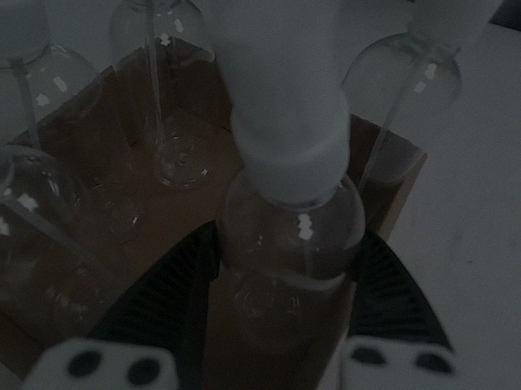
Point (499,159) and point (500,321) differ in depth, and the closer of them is point (500,321).
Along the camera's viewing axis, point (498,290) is 19 centimeters out.
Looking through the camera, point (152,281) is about 10 centimeters away.
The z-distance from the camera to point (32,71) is 12 centimeters.
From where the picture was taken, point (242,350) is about 18 centimeters away.
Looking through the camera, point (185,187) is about 22 centimeters away.
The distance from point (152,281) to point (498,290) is 18 centimeters.
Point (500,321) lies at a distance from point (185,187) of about 18 centimeters.
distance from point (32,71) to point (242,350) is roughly 14 centimeters
